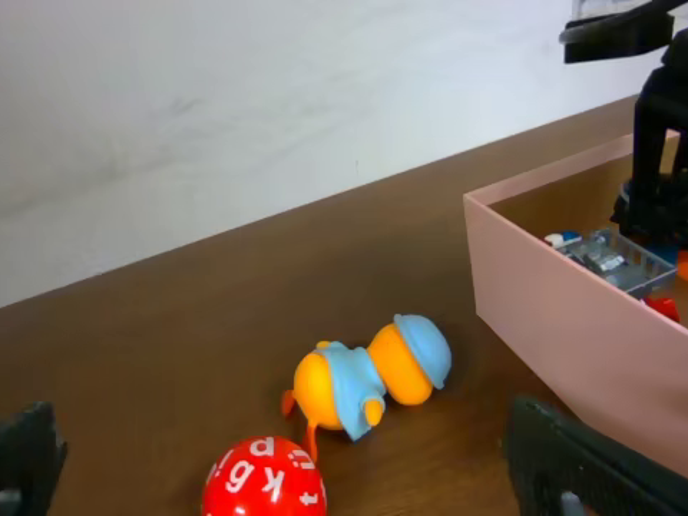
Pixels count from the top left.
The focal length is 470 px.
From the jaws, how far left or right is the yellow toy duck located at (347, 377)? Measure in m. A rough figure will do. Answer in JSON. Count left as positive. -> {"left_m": -0.04}
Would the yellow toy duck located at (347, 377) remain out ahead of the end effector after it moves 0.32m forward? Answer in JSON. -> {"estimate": false}
